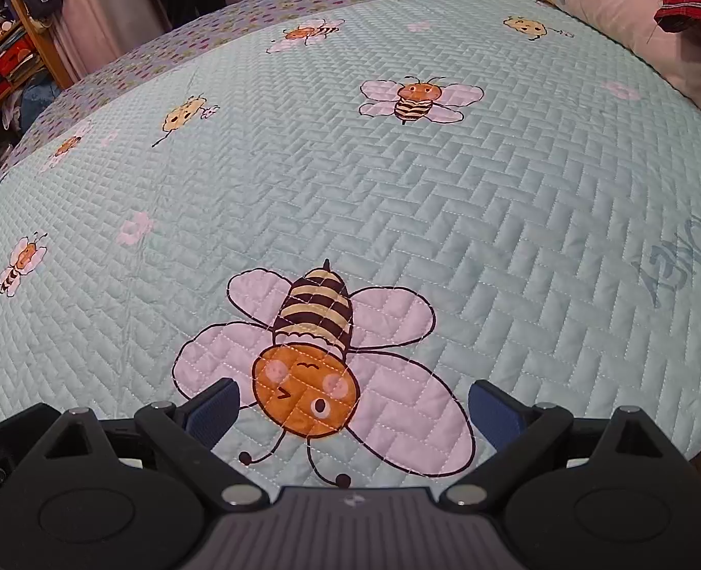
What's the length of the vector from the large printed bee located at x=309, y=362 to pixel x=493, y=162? around 8.7 inches
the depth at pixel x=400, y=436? around 7.7 inches
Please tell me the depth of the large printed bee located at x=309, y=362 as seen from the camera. around 9.0 inches
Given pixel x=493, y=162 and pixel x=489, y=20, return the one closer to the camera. pixel x=493, y=162
